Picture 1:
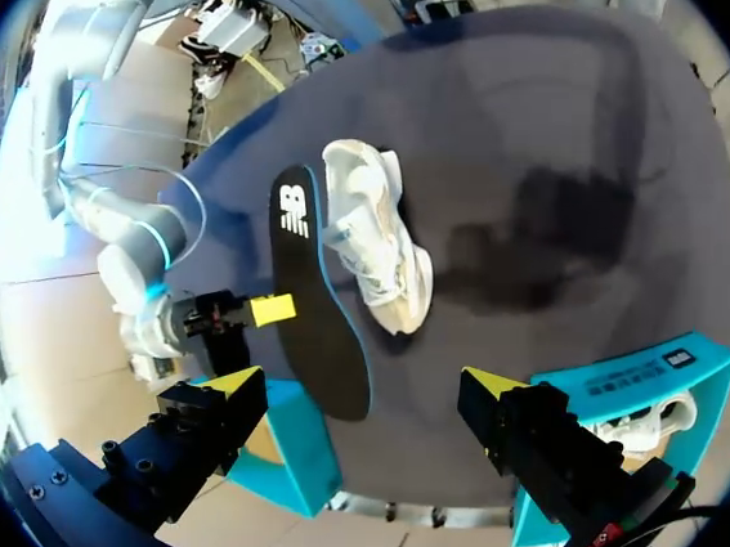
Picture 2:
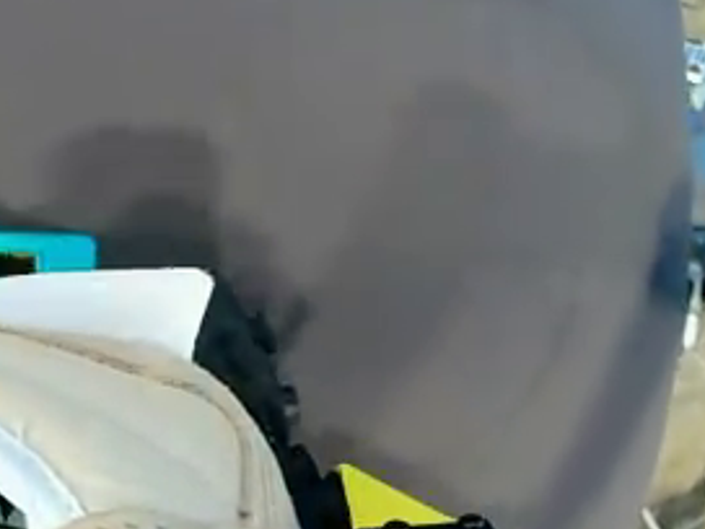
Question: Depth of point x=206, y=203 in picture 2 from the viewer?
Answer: 41.2 cm

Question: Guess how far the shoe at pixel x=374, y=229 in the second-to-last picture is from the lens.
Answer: 30.3 cm

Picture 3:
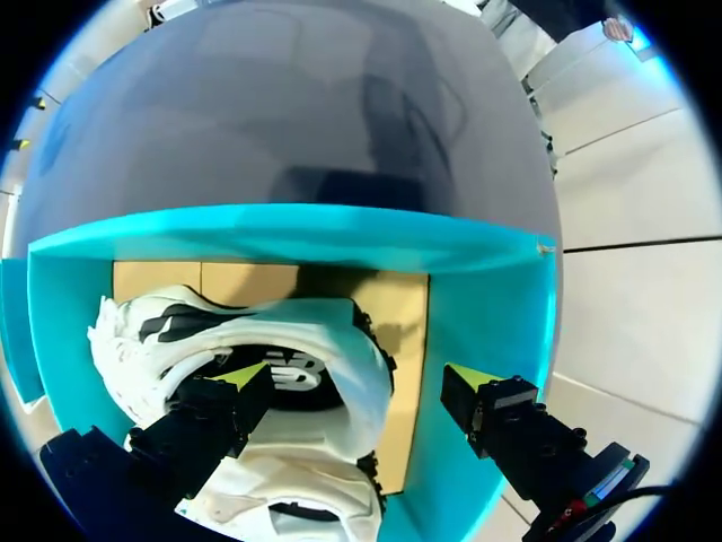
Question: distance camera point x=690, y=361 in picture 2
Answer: 166.1 cm

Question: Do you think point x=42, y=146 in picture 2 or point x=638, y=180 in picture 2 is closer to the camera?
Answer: point x=42, y=146 in picture 2

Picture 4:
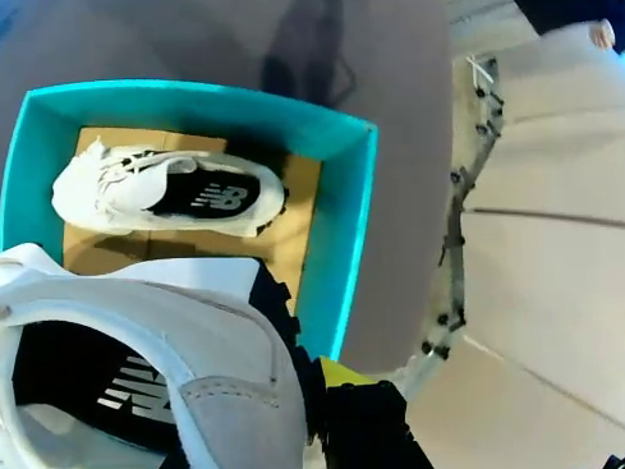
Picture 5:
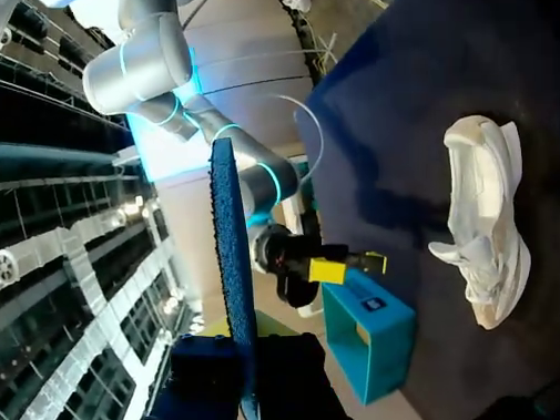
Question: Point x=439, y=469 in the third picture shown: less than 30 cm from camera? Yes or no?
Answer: yes

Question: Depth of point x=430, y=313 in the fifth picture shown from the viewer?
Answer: 40.8 cm

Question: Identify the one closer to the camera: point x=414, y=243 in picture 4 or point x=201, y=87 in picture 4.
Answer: point x=201, y=87 in picture 4

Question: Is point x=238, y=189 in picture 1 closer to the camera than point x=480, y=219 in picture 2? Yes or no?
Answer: no

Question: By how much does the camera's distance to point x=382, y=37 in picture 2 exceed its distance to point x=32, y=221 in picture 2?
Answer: 7.5 cm

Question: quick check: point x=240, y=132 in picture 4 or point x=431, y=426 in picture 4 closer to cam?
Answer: point x=240, y=132 in picture 4

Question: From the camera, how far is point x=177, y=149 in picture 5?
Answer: 173.9 cm

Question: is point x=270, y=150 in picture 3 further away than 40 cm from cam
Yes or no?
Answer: no

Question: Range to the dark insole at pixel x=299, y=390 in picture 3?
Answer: 15.3 cm

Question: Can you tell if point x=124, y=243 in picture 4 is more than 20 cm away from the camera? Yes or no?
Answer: yes

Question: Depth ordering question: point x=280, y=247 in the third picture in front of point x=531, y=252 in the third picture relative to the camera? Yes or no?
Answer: no

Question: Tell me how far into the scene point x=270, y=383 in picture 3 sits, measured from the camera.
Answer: 10.3 cm

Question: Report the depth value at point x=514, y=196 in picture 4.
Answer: 99.4 cm

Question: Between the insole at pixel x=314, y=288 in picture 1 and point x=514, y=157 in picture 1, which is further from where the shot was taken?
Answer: point x=514, y=157 in picture 1

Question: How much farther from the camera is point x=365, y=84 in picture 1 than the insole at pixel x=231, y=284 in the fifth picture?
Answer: 34.5 cm

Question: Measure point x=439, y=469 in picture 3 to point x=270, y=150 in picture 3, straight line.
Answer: 33.8 cm

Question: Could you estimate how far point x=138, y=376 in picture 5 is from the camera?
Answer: 353.8 cm

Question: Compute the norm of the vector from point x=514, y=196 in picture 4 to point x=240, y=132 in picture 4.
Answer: 124.3 cm

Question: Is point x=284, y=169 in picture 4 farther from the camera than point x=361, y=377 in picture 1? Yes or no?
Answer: yes

